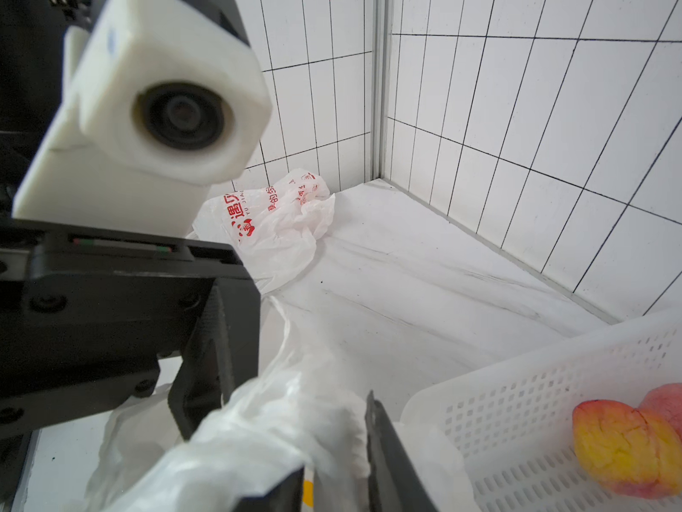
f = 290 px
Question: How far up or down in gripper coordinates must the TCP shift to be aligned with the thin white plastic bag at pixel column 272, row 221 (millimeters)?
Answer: Shift 90 mm down.

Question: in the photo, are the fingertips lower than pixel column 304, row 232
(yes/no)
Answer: Yes.

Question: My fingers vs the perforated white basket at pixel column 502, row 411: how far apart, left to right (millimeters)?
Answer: I'd say 146 mm right.

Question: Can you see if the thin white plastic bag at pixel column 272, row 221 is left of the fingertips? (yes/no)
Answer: yes

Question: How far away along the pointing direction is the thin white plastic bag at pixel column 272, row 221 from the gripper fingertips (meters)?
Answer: Something like 0.422 m.

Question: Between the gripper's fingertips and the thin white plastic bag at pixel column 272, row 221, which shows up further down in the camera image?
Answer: In the camera image, the gripper's fingertips appear further down.

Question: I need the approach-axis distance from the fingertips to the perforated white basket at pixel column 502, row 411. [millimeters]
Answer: Still 104 mm.

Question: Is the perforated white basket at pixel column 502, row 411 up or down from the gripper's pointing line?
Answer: Move the gripper down.

